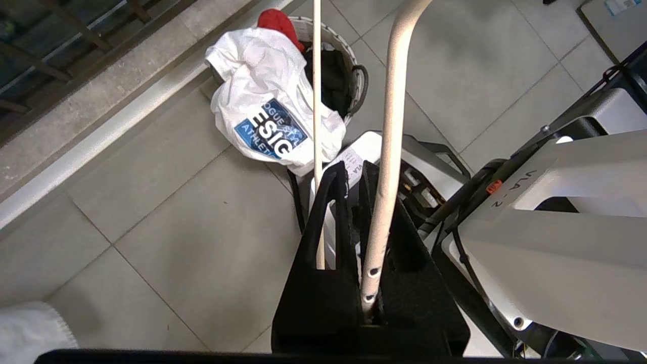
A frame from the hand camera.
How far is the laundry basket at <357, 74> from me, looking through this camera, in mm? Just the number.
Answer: 916
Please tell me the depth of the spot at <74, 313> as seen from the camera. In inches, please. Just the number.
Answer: 45.5
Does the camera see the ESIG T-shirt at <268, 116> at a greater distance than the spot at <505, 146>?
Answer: no
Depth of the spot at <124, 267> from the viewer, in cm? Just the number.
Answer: 117.7
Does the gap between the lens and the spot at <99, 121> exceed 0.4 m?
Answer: yes
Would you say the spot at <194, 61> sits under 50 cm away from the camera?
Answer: no
